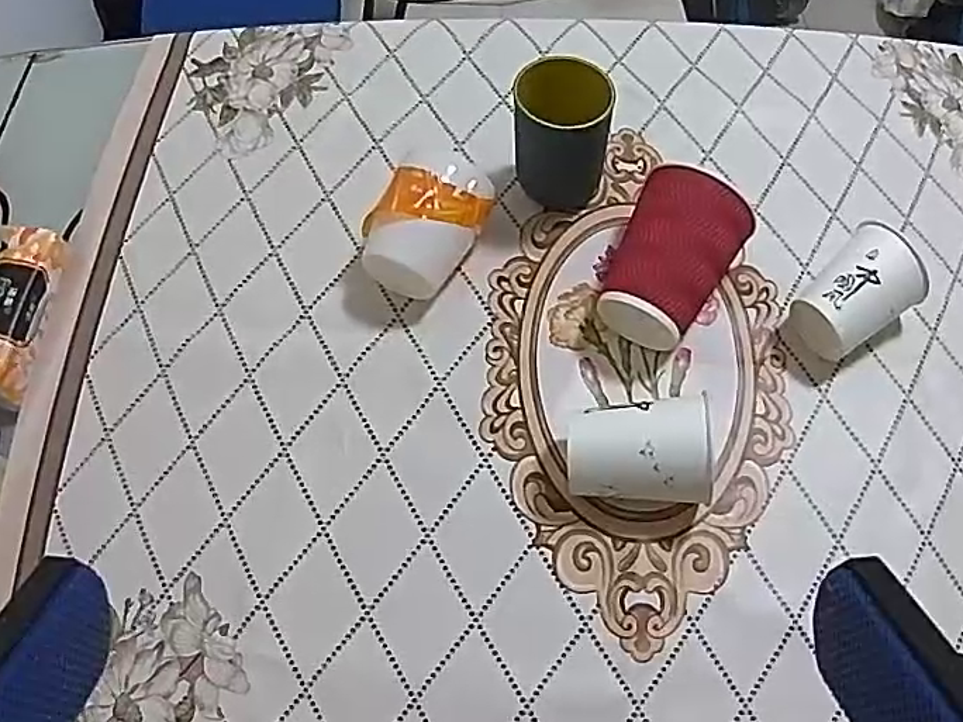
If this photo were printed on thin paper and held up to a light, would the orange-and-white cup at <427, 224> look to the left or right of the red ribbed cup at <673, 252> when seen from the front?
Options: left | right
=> left
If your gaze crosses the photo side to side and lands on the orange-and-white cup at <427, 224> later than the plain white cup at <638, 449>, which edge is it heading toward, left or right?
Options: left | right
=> left
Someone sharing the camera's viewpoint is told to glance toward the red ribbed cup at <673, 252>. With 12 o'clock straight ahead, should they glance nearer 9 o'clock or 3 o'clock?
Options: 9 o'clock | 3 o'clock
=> 3 o'clock
